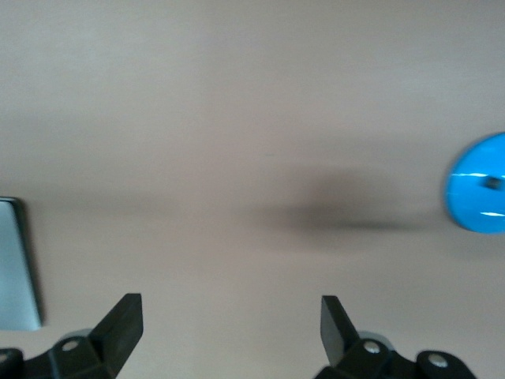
[request] How close are the fingertips to the laptop, distance-wise? Answer in a sentence.
[reply] Distance is 41.8 centimetres.
